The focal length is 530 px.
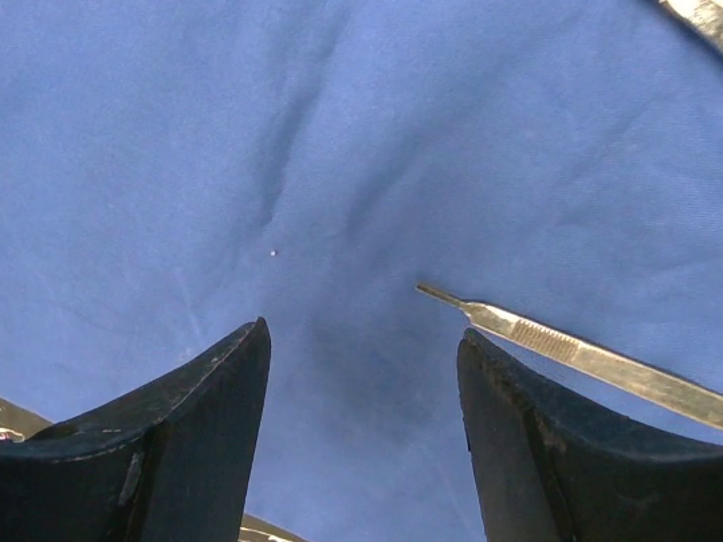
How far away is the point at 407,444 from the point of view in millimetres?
199

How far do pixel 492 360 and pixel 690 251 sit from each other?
0.08m

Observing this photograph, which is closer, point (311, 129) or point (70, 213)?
point (311, 129)

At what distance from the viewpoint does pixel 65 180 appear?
0.551ft

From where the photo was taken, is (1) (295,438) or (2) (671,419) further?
(1) (295,438)

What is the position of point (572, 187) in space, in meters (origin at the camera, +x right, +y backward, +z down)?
(0.058, -0.145, -0.023)

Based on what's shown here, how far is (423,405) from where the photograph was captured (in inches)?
7.45

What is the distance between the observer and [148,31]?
5.59 inches

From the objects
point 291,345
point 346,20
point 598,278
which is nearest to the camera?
point 346,20

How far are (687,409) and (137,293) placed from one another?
19.1cm

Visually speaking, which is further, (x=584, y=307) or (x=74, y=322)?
(x=74, y=322)

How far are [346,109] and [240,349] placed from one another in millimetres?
70

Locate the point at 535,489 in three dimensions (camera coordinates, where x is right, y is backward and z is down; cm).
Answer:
(2.6, -7.8, 3.3)

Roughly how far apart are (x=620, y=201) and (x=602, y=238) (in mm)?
11

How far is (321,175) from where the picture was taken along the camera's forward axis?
15.3 cm

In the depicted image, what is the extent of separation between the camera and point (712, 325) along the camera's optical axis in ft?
0.52

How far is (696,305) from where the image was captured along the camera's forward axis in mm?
155

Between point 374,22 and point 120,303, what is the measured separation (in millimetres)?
129

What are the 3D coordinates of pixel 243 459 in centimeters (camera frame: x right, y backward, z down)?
(-2.7, -12.0, 4.3)

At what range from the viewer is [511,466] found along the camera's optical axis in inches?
3.62

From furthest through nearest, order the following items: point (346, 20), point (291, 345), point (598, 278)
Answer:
1. point (291, 345)
2. point (598, 278)
3. point (346, 20)

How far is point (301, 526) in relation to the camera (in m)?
0.23

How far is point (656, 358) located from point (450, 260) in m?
0.07
